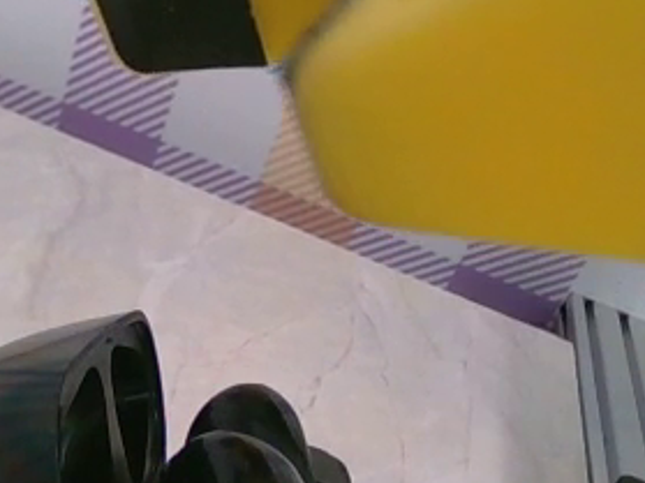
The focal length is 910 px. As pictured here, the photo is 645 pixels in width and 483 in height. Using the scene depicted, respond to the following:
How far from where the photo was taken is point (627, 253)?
0.232ft

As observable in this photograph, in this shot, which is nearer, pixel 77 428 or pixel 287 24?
pixel 77 428

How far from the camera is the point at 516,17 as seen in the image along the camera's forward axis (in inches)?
2.47

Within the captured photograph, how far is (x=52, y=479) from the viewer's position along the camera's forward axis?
6.5 cm

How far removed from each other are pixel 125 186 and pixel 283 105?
0.490ft

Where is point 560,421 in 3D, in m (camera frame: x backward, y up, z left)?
(-0.592, -0.116, -0.151)

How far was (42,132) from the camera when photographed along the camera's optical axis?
2.171ft

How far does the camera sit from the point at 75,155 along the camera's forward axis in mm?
649

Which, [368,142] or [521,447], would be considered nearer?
[368,142]

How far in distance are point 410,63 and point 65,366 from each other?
0.04 meters

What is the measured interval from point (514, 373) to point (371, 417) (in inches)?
5.43

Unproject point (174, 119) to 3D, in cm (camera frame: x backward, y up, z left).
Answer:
(-73.8, 9.9, 12.1)

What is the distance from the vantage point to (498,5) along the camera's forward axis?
0.206 ft

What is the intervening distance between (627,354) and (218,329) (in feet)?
1.08

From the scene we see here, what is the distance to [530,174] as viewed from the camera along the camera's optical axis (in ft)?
0.23

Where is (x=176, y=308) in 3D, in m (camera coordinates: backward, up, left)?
(-0.544, -0.041, 0.088)

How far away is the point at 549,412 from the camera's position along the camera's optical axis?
59.7 centimetres

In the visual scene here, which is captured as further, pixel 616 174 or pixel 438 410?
pixel 438 410

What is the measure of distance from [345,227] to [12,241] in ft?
0.98

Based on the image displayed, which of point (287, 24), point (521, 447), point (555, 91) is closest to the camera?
point (555, 91)

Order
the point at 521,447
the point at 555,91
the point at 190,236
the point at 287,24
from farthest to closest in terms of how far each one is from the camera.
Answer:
the point at 190,236 > the point at 521,447 > the point at 287,24 > the point at 555,91

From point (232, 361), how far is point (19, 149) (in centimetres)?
23.7

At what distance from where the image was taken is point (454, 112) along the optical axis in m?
0.07
